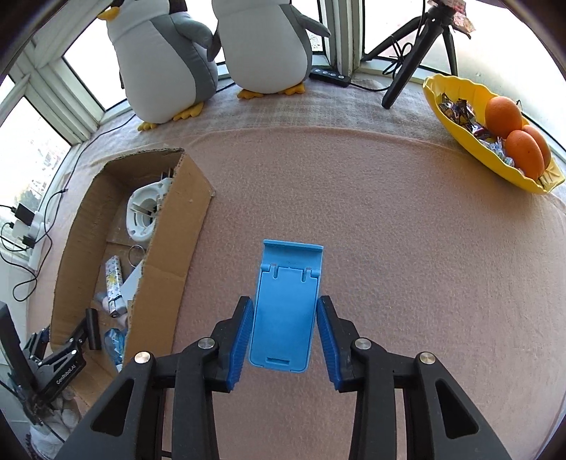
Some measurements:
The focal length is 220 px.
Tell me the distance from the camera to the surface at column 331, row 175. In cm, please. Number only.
20.5

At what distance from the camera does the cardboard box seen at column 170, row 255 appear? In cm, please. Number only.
16.0

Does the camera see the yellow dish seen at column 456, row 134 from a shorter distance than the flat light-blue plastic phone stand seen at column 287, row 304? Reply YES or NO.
NO.

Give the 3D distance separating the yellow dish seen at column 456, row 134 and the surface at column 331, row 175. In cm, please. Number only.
16.2

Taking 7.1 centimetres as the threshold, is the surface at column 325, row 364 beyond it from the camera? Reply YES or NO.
YES.

